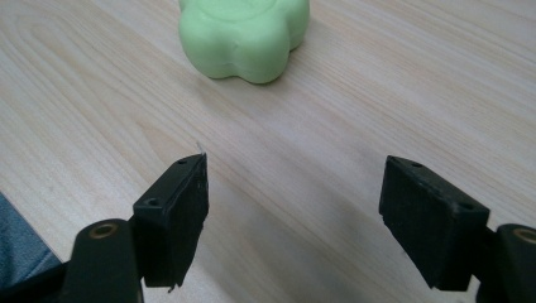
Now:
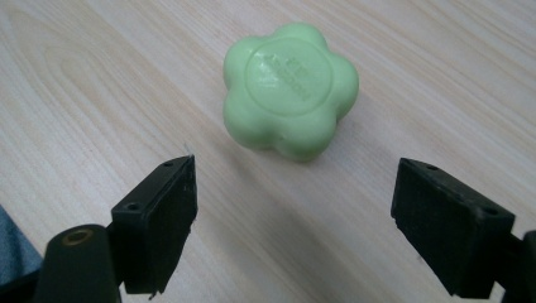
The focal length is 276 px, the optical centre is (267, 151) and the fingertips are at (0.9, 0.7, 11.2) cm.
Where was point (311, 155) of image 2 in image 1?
[271, 74]
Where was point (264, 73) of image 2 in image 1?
out of view
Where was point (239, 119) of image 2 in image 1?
[193, 32]
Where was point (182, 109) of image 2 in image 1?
[147, 54]
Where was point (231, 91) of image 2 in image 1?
[184, 11]
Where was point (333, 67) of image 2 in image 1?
out of view
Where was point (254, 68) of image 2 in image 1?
out of view
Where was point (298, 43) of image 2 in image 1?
out of view
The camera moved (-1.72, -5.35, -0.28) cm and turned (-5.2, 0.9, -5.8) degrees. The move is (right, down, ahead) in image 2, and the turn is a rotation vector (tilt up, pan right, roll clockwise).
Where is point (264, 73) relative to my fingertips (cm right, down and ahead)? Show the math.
Same point in image 1: out of view, so can't triangulate
Depth ~ 12.1 cm
Right of the camera = (x - centre x) * depth / focal length = (264 - 267) * 12.1 / 276 = -0.1 cm
Down from the camera = (y - centre y) * depth / focal length = (73 - 151) * 12.1 / 276 = -3.4 cm
From the fingertips = (right, down, depth) - fingertips = (-0.1, -3.4, 12.1) - (0.9, 0.7, 11.2) = (-1.0, -4.1, 0.9) cm
Between the fingers? no
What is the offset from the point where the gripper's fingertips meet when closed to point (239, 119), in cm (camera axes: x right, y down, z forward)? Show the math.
Same point in image 1: (193, 32)
Lens distortion: small
Corrected for the turn = (193, 32) rotated by (5.2, -0.9, 5.8) degrees = (199, -7)
Parallax in y = -7 - 119 = -126 px
Pixels from centre = -7 - 151 = -158 px
Depth = (focal length * move down - pixels from centre * move ahead) / parallax = (276 * (-5.35) - (-158) * (-0.28)) / (-126) = (-1476.6 - 44.24) / (-126) = -1520.84 / (-126) = 12.1 cm
Right of the camera = (x - centre x) * depth / focal length = (239 - 267) * 12.1 / 276 = -1.2 cm
Down from the camera = (y - centre y) * depth / focal length = (119 - 151) * 12.1 / 276 = -1.4 cm
From the fingertips = (right, down, depth) - fingertips = (-1.2, -1.4, 12.1) - (0.9, 0.7, 11.2) = (-2.1, -2.1, 0.9) cm
Between the fingers? maybe
